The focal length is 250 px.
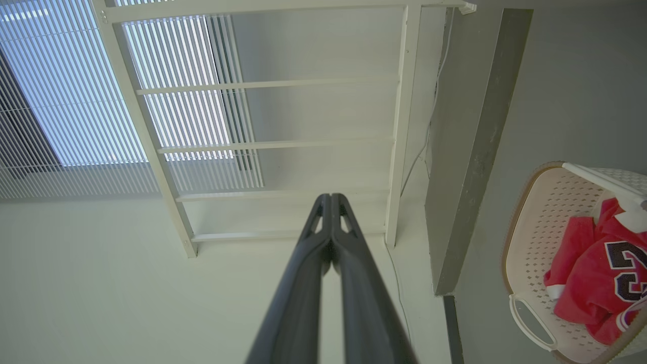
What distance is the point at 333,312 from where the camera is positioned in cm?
96.8

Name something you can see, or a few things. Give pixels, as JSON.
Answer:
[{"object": "basket", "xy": [535, 237]}]
